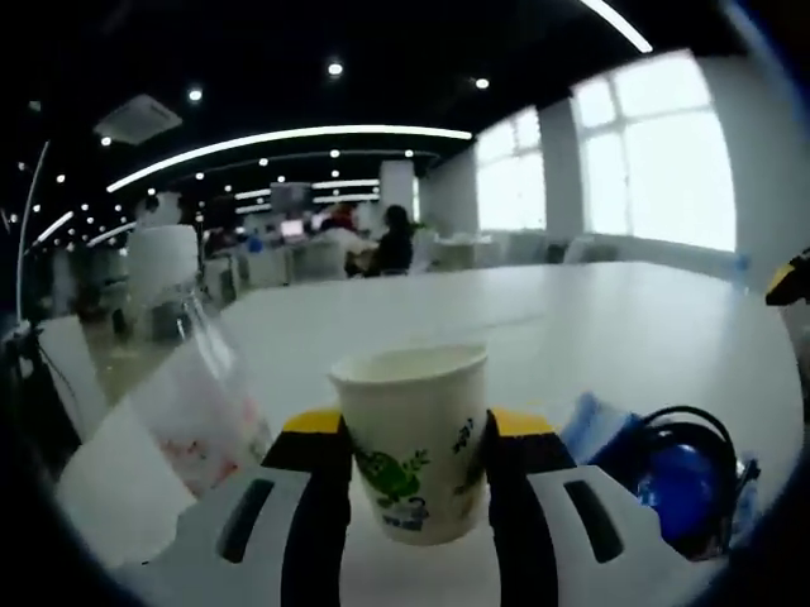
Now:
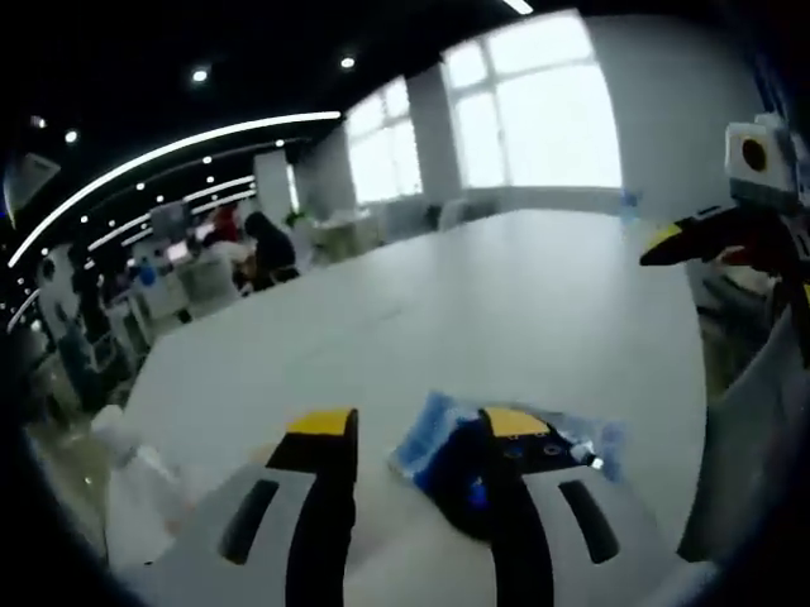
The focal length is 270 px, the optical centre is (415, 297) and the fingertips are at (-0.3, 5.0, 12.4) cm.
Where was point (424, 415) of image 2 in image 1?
[580, 412]
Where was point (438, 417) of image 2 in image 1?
[591, 418]
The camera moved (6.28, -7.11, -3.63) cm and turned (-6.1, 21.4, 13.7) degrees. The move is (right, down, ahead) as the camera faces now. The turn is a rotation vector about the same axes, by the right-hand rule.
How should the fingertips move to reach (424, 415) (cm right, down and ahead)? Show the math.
Match in image 1: (580, 412)
Lens distortion: large, but it has little effect on this depth
With the camera's turn undone = (580, 412) rotated by (6.1, -21.4, -13.7) degrees = (475, 342)
Shift in y = 342 - 415 = -73 px
Pixels from centre = 342 - 297 = 45 px
Depth = (focal length * move down - pixels from centre * move ahead) / shift = (270 * (-7.11) - 45 * (-3.63)) / (-73) = (-1919.7 - (-163.35)) / (-73) = -1756.35 / (-73) = 24.1 cm
Right of the camera: about 0.9 cm
Down from the camera: about 11.3 cm
From the fingertips = (right, down, depth) - fingertips = (0.9, 11.3, 24.1) - (-0.3, 5.0, 12.4) = (1.2, 6.3, 11.7) cm
Between the fingers? no
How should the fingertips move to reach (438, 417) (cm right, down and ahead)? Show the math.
Match in image 1: (591, 418)
Lens distortion: large, but it has little effect on this depth
With the camera's turn undone = (591, 418) rotated by (6.1, -21.4, -13.7) degrees = (484, 344)
Shift in y = 344 - 417 = -73 px
Pixels from centre = 344 - 297 = 47 px
Depth = (focal length * move down - pixels from centre * move ahead) / shift = (270 * (-7.11) - 47 * (-3.63)) / (-73) = (-1919.7 - (-170.61)) / (-73) = -1749.09 / (-73) = 24.0 cm
Right of the camera: about 2.2 cm
Down from the camera: about 11.6 cm
From the fingertips = (right, down, depth) - fingertips = (2.2, 11.6, 24.0) - (-0.3, 5.0, 12.4) = (2.5, 6.6, 11.6) cm
Between the fingers? no
